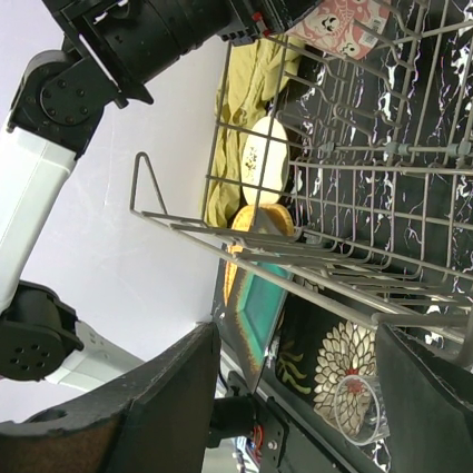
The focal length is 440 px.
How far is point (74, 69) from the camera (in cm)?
32.9
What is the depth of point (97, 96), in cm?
34.4
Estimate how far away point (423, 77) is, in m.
0.457
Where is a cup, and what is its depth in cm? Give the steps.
Position in the image: (358, 409)
Endpoints: (352, 375), (365, 444)
Size in the image = √((365 - 352)² + (444 - 375)²) = 70 px
True size ≈ 7.5 cm
Distance = focal length · true size / size in the image = 440 · 7.5 / 70 = 47.1 cm
